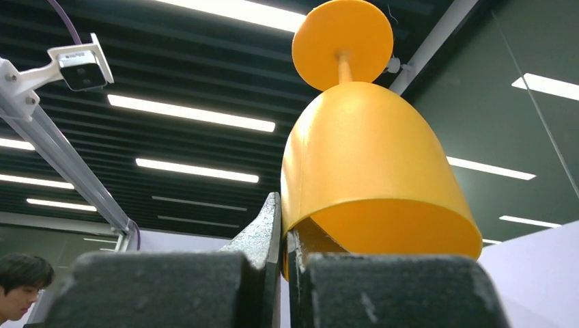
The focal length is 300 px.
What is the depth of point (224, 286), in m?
0.032
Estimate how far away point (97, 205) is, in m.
0.629
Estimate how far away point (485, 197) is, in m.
0.914
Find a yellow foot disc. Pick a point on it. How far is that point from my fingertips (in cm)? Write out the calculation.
Where the fingertips would meet: pixel (284, 198), depth: about 15.0 cm
Yellow foot disc: pixel (346, 26), depth: about 17.4 cm
Forward = object depth - fingertip depth = 17.4 - 15.0 = 2.4 cm
Right of the fingertips: about 3.6 cm
Down from the fingertips: about -9.9 cm
Total distance = sqrt(forward^2 + right^2 + down^2) = sqrt(2.4^2 + 3.6^2 + (-9.9)^2) = 10.8 cm
